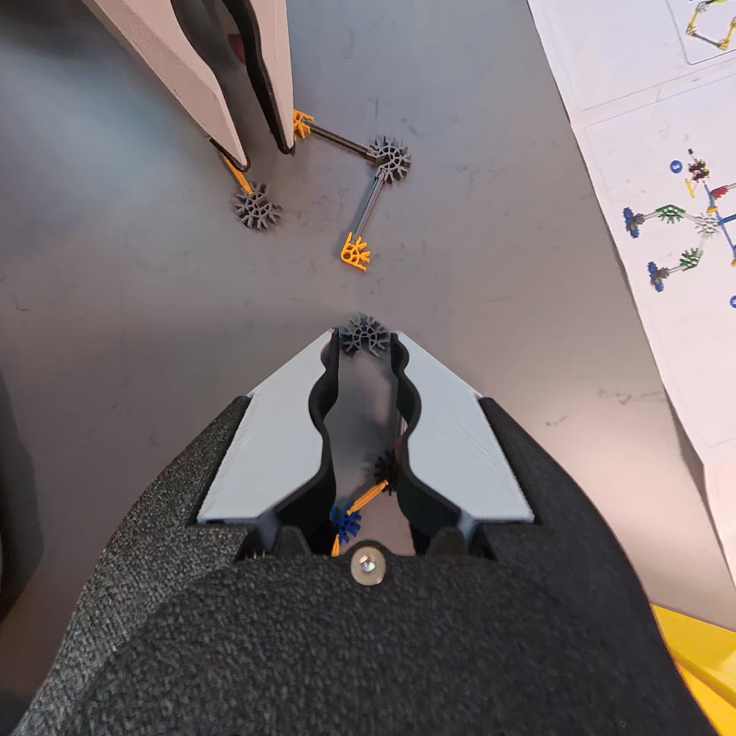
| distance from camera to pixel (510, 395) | 160 millimeters |
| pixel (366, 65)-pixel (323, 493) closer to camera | pixel (323, 493) |
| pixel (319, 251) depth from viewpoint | 156 millimeters |
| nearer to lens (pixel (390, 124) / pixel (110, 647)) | pixel (110, 647) |
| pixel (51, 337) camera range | 151 millimeters |
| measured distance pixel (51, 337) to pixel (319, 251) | 138 millimeters |
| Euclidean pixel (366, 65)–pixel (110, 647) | 228 millimeters |
